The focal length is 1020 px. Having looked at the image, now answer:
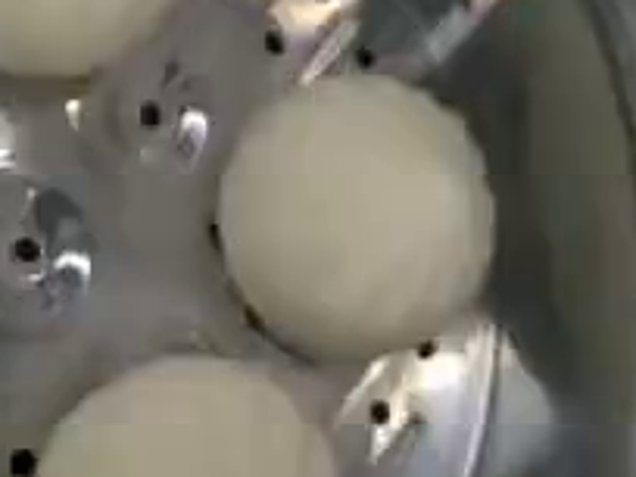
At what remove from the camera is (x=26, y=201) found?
9.65 inches

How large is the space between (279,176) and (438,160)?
0.038 meters

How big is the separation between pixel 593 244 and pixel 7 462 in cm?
15.1

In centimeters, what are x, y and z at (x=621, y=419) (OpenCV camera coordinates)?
(6.7, 4.1, 24.1)

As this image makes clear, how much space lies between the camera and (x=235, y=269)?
0.850 ft

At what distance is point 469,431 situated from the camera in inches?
11.42

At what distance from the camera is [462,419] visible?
29.0 centimetres

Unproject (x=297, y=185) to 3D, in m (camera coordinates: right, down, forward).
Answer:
(-0.006, -0.012, 0.248)

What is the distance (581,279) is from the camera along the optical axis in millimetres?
265

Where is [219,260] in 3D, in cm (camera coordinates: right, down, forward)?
(-2.7, 0.6, 26.6)

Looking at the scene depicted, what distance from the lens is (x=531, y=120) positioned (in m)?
0.277

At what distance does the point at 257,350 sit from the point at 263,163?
0.160 feet

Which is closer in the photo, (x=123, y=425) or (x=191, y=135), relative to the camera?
(x=123, y=425)

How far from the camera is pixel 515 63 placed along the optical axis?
10.97 inches

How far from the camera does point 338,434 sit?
0.273m

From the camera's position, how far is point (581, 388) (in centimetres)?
26.2

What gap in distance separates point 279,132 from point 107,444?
93mm

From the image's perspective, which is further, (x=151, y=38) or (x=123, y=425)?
(x=151, y=38)

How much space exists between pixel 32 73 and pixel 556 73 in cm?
13.0

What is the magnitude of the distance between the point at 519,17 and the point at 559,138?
33 mm
